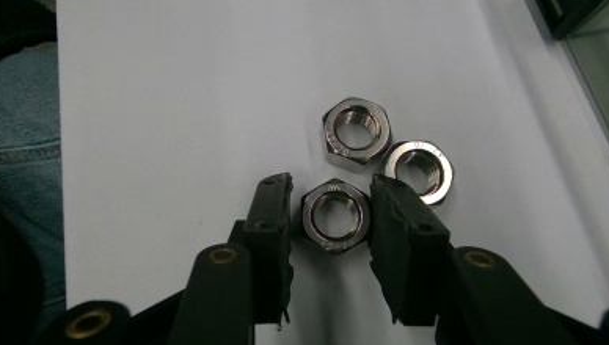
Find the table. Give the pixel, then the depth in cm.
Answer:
(184, 105), 12.5 cm

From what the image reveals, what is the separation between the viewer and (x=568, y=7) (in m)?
0.113

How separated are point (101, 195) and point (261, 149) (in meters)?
0.058

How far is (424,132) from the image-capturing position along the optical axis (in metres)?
0.122

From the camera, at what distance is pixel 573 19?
11.4 cm

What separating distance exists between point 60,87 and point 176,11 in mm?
53

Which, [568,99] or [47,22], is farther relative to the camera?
[47,22]

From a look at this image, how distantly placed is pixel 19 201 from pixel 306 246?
188mm

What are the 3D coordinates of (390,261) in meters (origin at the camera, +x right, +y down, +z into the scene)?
(0.020, 0.020, 0.079)

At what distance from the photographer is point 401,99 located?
12.5 centimetres

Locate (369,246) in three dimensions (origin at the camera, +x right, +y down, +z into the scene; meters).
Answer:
(0.021, 0.024, 0.109)

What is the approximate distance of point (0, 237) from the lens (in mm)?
175

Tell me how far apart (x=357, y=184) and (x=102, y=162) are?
90mm

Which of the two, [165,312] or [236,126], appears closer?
[165,312]

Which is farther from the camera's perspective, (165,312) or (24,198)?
(24,198)

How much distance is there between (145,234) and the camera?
0.112 metres

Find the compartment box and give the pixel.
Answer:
(603, 35)

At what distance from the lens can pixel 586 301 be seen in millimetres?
107

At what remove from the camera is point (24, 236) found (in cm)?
18.9
